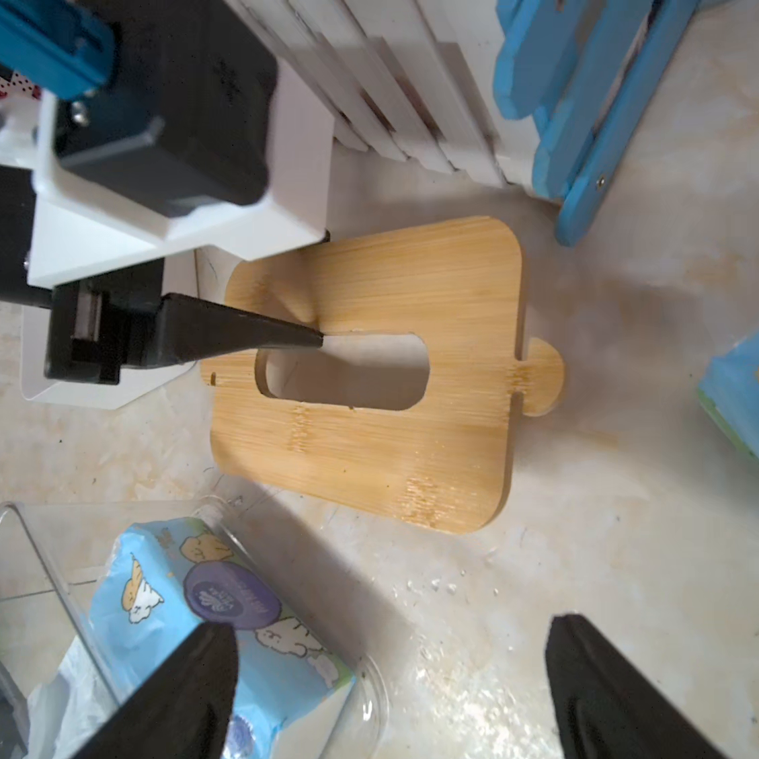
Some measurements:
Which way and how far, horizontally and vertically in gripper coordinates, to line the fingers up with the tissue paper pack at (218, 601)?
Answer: 0.083 m left, 0.093 m down.
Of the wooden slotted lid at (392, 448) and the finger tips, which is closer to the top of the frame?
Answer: The wooden slotted lid at (392, 448).
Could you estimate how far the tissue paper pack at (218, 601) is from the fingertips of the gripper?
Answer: Approximately 0.154 m.
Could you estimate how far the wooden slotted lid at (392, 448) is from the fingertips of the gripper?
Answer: Approximately 0.096 m.
